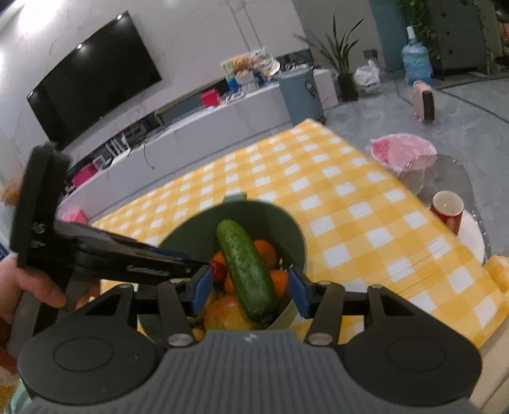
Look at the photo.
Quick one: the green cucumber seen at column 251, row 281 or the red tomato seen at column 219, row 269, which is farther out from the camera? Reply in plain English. The red tomato, I'd say.
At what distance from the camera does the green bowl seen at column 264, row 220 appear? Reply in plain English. The green bowl seen at column 264, row 220 sits about 11.4 inches away.
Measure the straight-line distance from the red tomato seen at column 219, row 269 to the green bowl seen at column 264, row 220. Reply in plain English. I'd say 3.1 inches.
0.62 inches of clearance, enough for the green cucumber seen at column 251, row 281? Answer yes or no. No.
